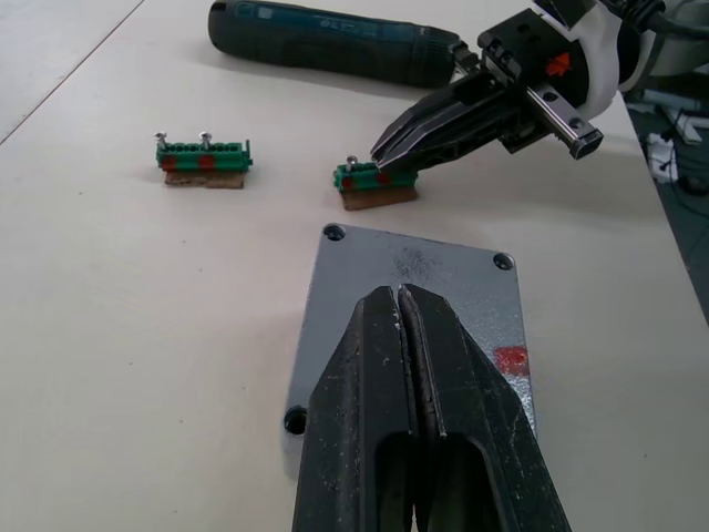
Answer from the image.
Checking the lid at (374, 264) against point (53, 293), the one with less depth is the lid at (374, 264).
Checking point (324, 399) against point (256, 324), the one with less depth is point (324, 399).
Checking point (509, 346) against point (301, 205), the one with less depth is point (509, 346).
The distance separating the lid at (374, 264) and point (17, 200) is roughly 19 cm.
